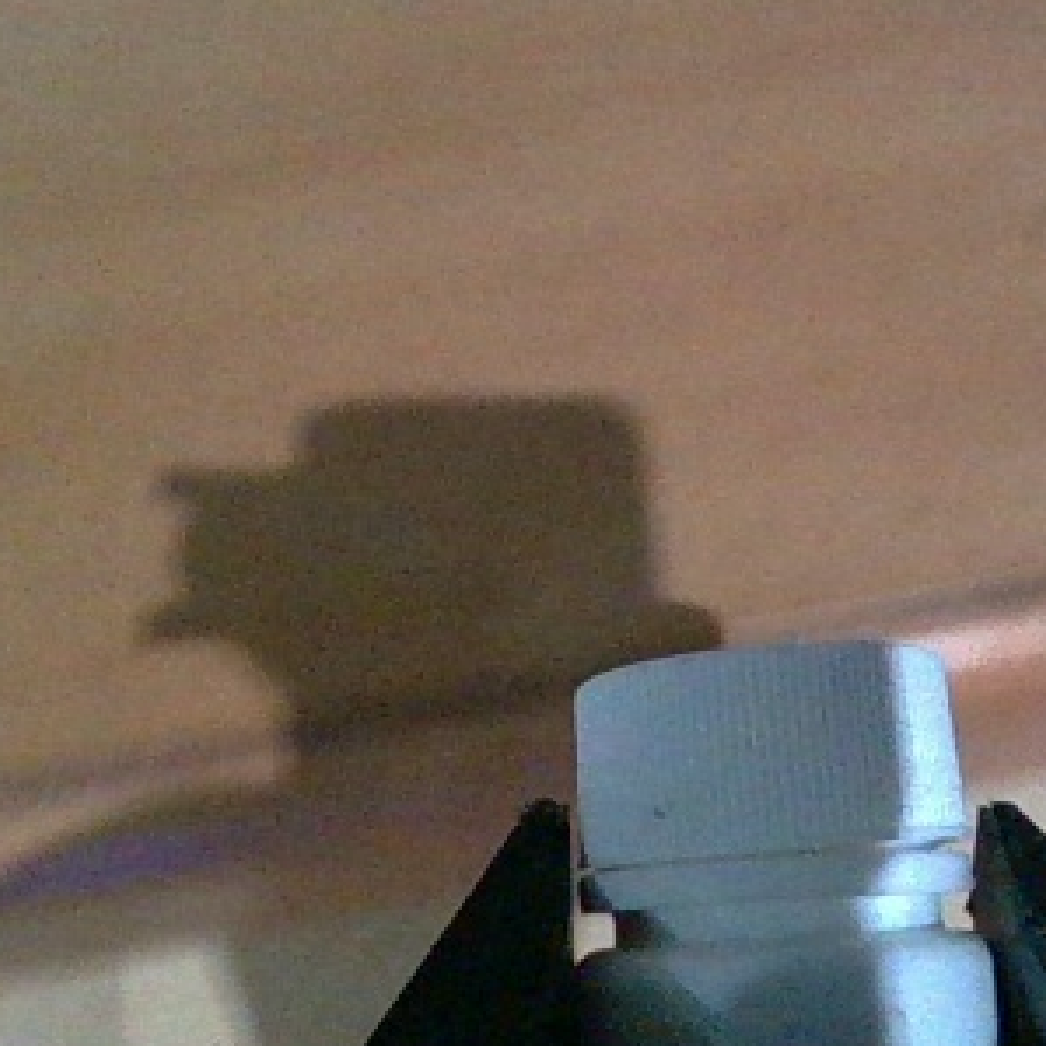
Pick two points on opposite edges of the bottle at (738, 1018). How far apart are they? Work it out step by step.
Physical size ~ 2.4 cm
Opposite edges: (586, 1029), (991, 1000)
Apparent size = sqrt((991 - 586)**2 + (1029 - 1000)**2) = 406 px
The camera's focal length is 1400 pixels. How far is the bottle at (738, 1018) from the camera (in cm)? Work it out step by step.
Distance from the camera = focal length * physical size / apparent size = 1400 * 2.4 / 406 = 8.3 cm
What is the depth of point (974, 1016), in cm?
8.2
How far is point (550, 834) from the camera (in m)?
0.094
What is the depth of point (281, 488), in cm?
20.6
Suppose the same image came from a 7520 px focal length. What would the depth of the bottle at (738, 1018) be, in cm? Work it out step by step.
Distance from the camera = focal length * physical size / apparent size = 7520 * 2.4 / 406 = 44.5 cm
